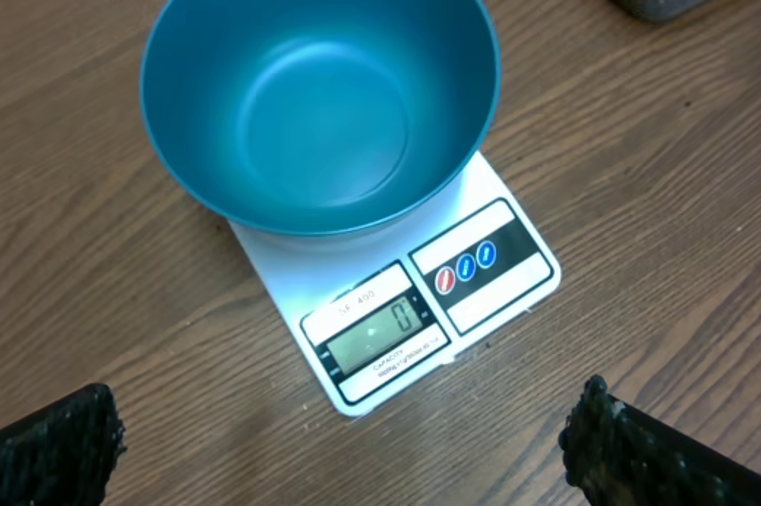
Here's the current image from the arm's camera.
Question: From the camera, how far is the blue TARE button at x=488, y=249?
Answer: approx. 276 mm

Question: Relative distance to fingertips: is the red button at x=445, y=278 or the blue bowl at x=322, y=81 closer?
Answer: the red button

Question: How far back from the lens is the white scale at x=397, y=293?
Answer: approx. 271 mm

Question: Verify: TCP axis passes within 50 mm of the white scale. Reply YES or NO.
Answer: NO

